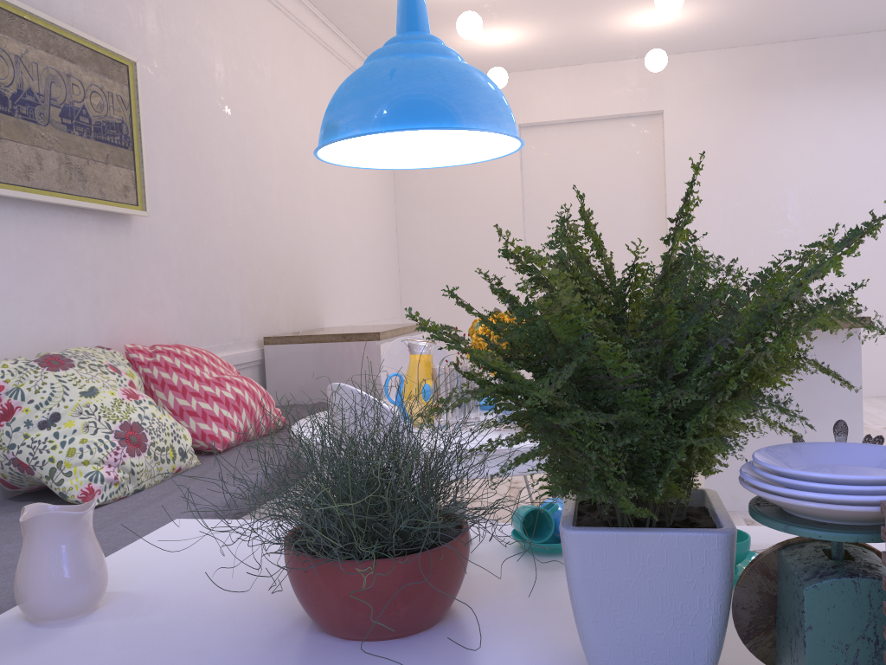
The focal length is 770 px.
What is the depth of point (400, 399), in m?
2.40
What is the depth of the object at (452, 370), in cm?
246.8
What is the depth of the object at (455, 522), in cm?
124.7
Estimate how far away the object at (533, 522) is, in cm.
120.9
